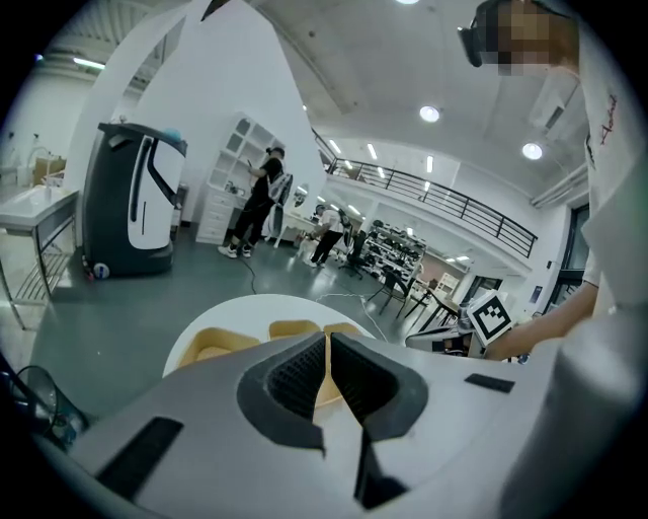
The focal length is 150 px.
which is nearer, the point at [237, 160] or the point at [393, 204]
The point at [237, 160], I think.
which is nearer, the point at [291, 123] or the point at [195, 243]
The point at [195, 243], I think.
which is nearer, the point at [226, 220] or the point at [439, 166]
The point at [226, 220], I think.
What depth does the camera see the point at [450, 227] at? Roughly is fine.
That's 3.7 m.
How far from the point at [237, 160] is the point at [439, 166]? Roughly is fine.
Around 6.9 m.
